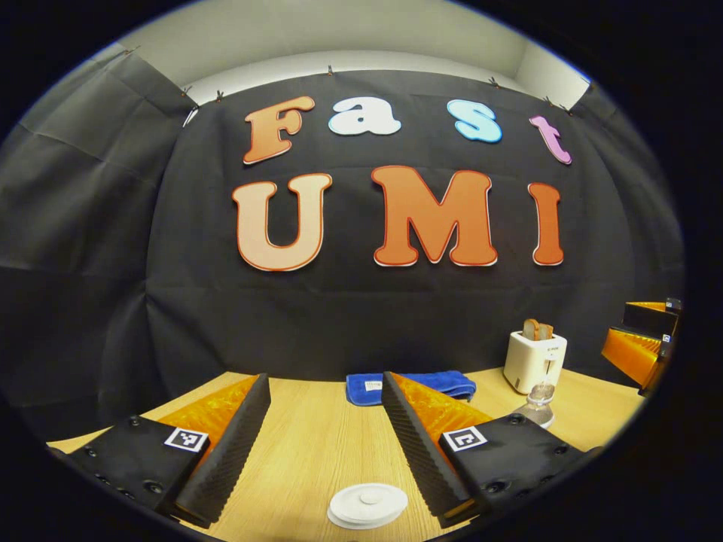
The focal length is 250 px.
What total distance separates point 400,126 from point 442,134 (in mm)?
145

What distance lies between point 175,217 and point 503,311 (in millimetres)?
1099

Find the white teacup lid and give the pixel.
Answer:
(367, 503)

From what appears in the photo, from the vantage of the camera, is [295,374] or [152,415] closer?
[152,415]

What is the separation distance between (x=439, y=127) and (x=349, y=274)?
64.8 centimetres

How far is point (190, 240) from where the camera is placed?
2.070 ft

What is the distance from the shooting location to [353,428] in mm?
417

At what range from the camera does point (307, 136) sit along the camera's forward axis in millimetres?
675

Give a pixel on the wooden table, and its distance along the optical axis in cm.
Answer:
[306,443], 34.2 cm

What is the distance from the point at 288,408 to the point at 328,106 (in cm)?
108.9

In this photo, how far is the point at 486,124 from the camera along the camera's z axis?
0.651m

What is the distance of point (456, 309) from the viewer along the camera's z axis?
65.3 cm

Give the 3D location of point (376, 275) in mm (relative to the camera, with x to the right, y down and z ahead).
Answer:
(43, 13, 665)

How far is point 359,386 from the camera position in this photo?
609 millimetres

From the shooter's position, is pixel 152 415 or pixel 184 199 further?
pixel 184 199

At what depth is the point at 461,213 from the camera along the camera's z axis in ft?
2.112

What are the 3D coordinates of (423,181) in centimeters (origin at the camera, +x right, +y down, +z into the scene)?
(19.1, -29.6, 65.4)

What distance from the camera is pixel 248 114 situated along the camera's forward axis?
2.158 ft
